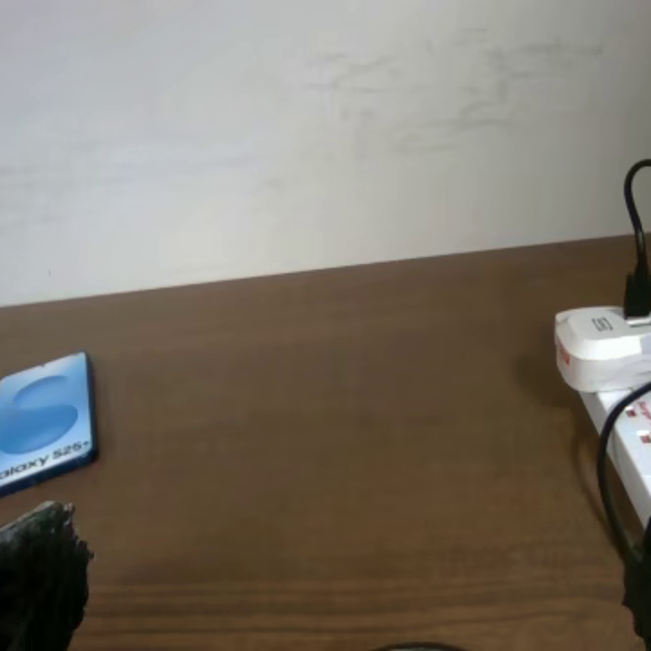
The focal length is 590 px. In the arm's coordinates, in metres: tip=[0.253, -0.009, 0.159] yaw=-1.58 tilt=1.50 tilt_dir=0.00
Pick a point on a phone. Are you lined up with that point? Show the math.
Phone: at (38, 442)
Going straight down, the gripper lands: below the picture
Gap right in the picture ≈ -0.251 m
Gap up in the picture ≈ 0.251 m
Picture right, in the arm's axes = (cos(yaw), sin(yaw)) = (cos(-1.58), sin(-1.58)) = (-0.009, -1.000)
Picture up, in the arm's axes = (-sin(yaw), cos(yaw)) = (1.000, -0.009)
Move = gap right · picture right + gap up · picture up = -0.251 · (-0.009, -1.000) + 0.251 · (1.000, -0.009) = (0.253, 0.249) m
Goal = tip + move = (0.253, -0.009) + (0.253, 0.249) = (0.506, 0.240) m
Length of the move = √(0.253² + 0.249²) = 0.355 m
Lined up (within 0.02 m)? 0.355 ≥ 0.02, so no
